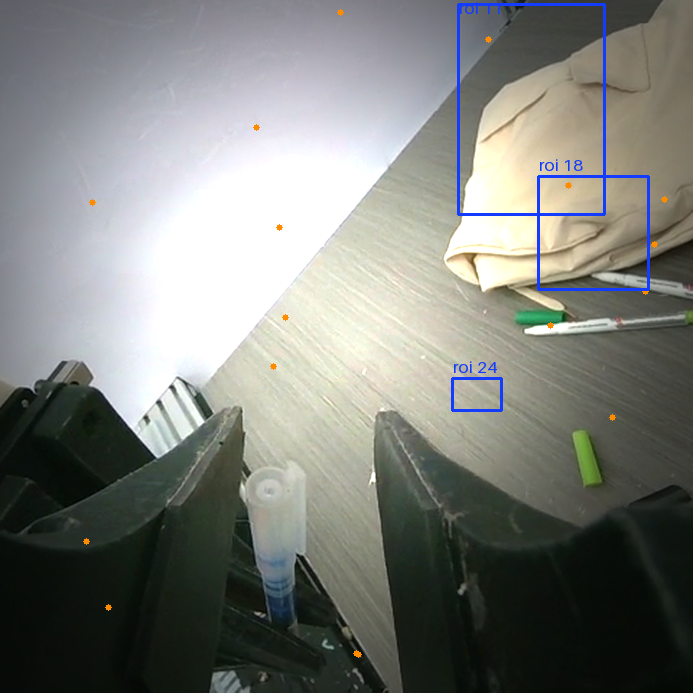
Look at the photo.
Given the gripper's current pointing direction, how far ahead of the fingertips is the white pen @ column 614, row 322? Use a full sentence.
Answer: Only counting the approach direction, the white pen @ column 614, row 322 is forward of the fingertip plane by 222 millimetres.
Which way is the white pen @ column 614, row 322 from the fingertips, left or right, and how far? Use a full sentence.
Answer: The arm's lateral step to align the jaws with the white pen @ column 614, row 322 is 238 millimetres to the right.
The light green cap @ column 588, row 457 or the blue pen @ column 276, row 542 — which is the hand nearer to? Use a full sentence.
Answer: Comparing distances from the fingertips to the light green cap @ column 588, row 457 and to the blue pen @ column 276, row 542, the shorter one belongs to the blue pen.
